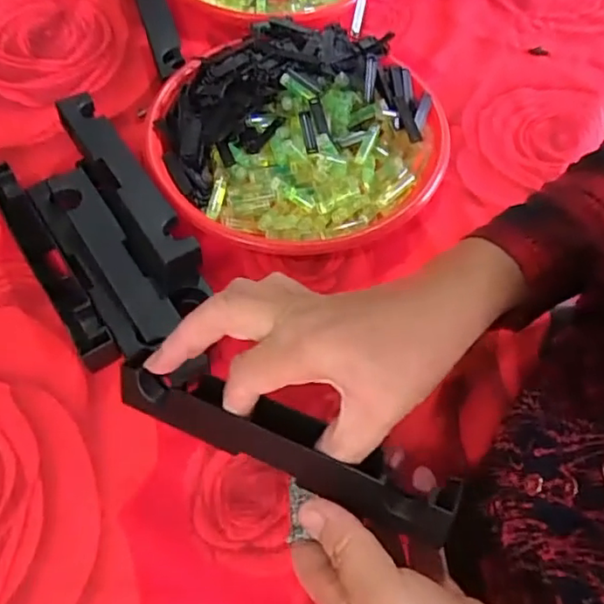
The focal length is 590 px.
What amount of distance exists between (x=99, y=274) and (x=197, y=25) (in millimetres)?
313

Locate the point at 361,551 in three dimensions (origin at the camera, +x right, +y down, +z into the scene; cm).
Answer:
(2.6, 11.1, 27.3)

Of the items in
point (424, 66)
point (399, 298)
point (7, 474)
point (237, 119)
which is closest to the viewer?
point (399, 298)

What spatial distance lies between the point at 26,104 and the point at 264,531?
442mm

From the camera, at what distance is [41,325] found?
43.6 cm

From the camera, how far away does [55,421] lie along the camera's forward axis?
40.4 cm

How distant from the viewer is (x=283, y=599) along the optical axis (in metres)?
0.354

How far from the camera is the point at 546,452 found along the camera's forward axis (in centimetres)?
35.4

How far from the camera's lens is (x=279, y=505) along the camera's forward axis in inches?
14.88

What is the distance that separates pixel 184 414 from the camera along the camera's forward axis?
34.1cm

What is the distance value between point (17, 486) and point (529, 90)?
0.560m

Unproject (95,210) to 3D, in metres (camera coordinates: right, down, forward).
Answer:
(-0.156, -0.070, 0.441)

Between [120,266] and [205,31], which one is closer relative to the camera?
[120,266]

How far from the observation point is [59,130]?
20.39 inches

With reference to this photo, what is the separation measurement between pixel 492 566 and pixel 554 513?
0.083 m

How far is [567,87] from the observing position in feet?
1.944

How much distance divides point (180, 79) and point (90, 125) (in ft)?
0.353

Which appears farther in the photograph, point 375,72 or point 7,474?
point 375,72

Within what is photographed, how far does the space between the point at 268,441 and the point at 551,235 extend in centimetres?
18.6

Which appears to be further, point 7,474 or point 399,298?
point 7,474

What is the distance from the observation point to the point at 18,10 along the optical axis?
60.9cm

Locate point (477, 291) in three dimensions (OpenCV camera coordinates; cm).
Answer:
(8.8, -0.6, 30.0)

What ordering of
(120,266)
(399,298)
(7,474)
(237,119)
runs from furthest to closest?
1. (237,119)
2. (120,266)
3. (7,474)
4. (399,298)
